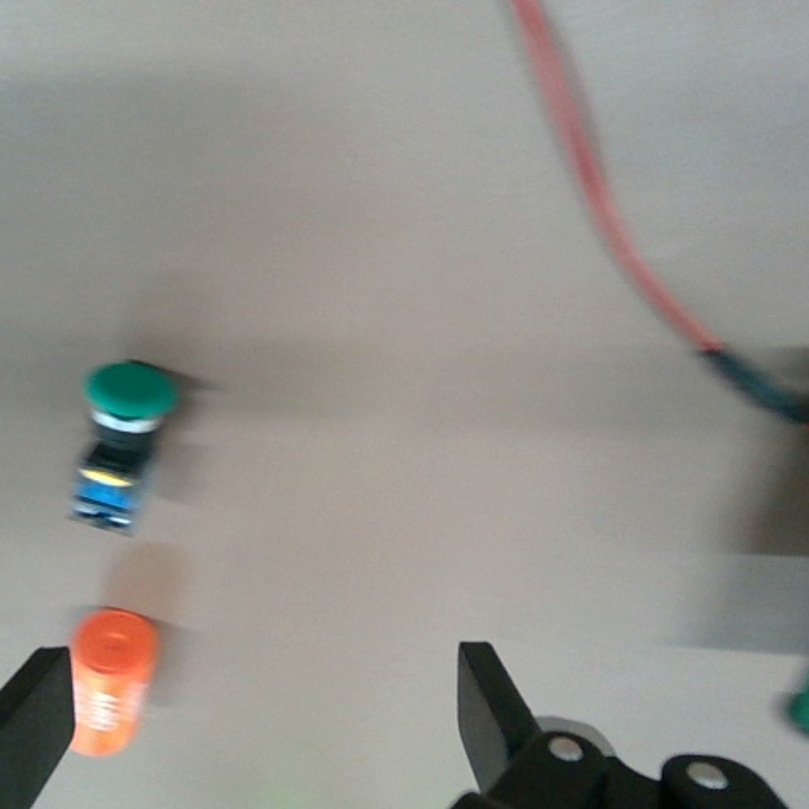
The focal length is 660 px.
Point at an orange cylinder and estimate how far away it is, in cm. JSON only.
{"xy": [115, 641], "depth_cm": 37.4}
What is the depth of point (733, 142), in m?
0.239
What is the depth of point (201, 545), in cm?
36.1
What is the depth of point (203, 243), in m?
0.276
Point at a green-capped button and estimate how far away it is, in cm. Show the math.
Pixel: (123, 388)
Edges: (86, 391), (176, 391)
Apparent size = 176 − 86 = 90 px
Actual size ≈ 3.9 cm
Depth = focal length × actual size / apparent size = 660 × 3.9 / 90 = 28.6 cm
